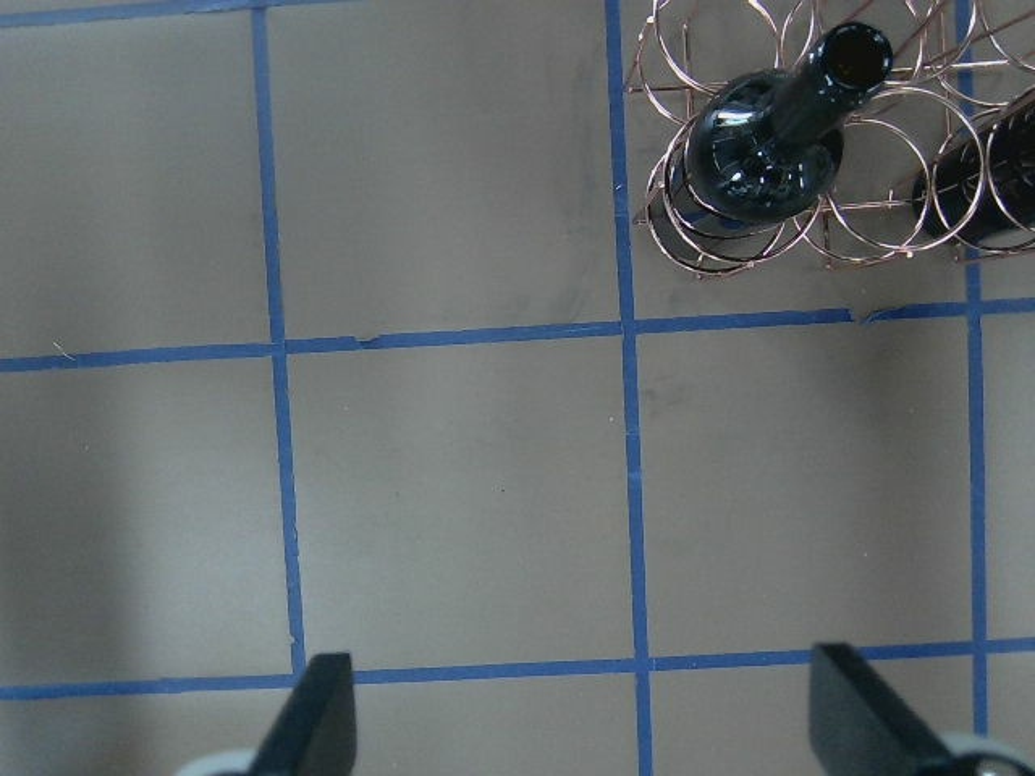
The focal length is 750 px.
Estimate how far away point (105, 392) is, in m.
0.528
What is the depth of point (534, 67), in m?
0.511
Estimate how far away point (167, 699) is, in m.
0.540
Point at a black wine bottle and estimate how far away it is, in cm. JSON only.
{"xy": [760, 157], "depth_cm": 33.7}
